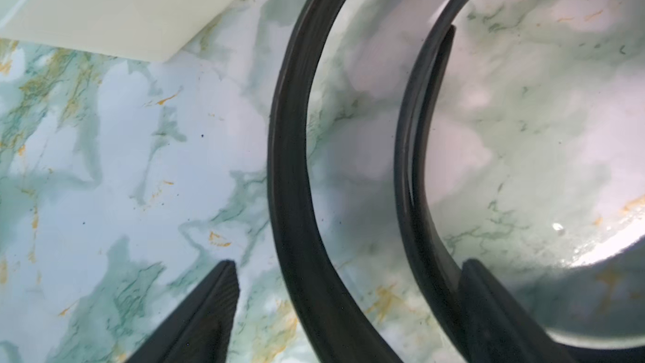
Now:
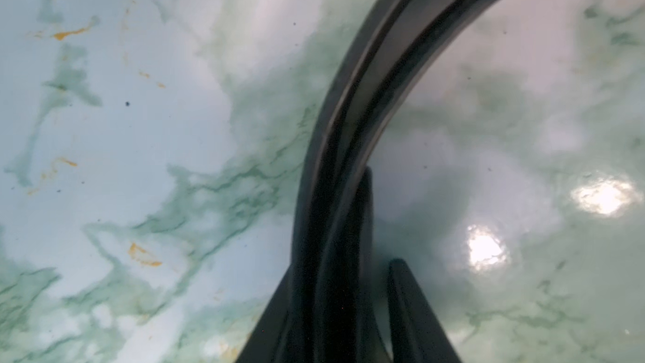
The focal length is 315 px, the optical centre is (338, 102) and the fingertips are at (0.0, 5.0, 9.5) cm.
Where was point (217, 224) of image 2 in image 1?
[265, 206]
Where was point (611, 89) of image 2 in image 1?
[498, 59]
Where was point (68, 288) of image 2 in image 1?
[170, 275]
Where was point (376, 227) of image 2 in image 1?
[364, 184]
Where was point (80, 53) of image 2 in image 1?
[173, 110]
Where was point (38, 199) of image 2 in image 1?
[150, 213]
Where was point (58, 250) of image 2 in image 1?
[163, 247]
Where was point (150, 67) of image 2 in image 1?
[214, 109]
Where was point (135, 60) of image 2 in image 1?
[204, 106]
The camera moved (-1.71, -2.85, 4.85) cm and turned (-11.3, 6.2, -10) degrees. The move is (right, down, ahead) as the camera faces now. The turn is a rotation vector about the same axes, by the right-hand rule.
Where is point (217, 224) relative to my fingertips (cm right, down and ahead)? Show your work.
In image 1: (265, 206)
Lens distortion: small
With the camera's turn undone = (265, 206) rotated by (11.3, -6.2, 10) degrees = (220, 126)
Disparity in y = 126 − 224 = -98 px
Pixels from centre = 126 − 102 = 24 px
Depth = (focal length × move down − pixels from centre × move ahead) / disparity = (315 × (-2.85) − 24 × 4.85) / (-98) = (-897.75 − 116.4) / (-98) = -1014.15 / (-98) = 10.3 cm
Right of the camera ≈ -4.0 cm
Down from the camera ≈ 3.8 cm
From the fingertips = (right, down, depth) − fingertips = (-4.0, 3.8, 10.3) − (0.0, 5.0, 9.5) = (-4.0, -1.2, 0.8) cm
Between the fingers? maybe
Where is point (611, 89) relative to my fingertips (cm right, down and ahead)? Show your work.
In image 1: (498, 59)
Lens distortion: small
With the camera's turn undone = (498, 59) rotated by (11.3, -6.2, 10) degrees = (473, 23)
Disparity in x = 473 − 611 = -138 px
Pixels from centre = 473 − 338 = 135 px
Depth = (focal length × move right − pixels from centre × move ahead) / disparity = (315 × (-1.71) − 135 × 4.85) / (-138) = (-538.65 − 654.75) / (-138) = -1193.4 / (-138) = 8.6 cm
Right of the camera = (x − centre x) × depth / focal length = (611 − 338) × 8.6 / 315 = 7.5 cm
Down from the camera = (y − centre y) × depth / focal length = (89 − 102) × 8.6 / 315 = -0.4 cm
From the fingertips = (right, down, depth) − fingertips = (7.5, -0.4, 8.6) − (0.0, 5.0, 9.5) = (7.5, -5.4, -0.9) cm
Between the fingers? no
